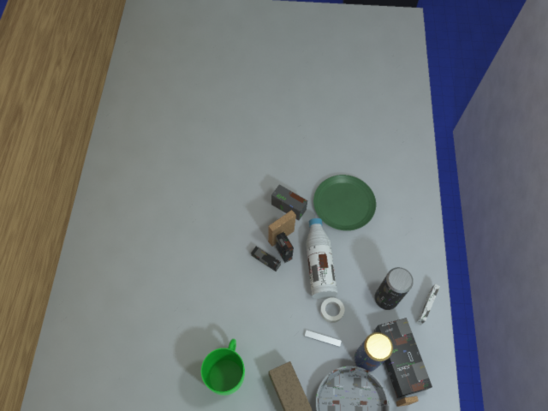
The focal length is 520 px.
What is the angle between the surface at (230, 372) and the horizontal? about 0 deg
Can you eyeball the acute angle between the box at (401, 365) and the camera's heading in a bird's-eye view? about 16 deg
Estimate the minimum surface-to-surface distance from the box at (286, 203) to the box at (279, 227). about 24 millimeters
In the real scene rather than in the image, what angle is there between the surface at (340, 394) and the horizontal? about 0 deg
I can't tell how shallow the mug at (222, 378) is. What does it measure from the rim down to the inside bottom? about 86 millimeters
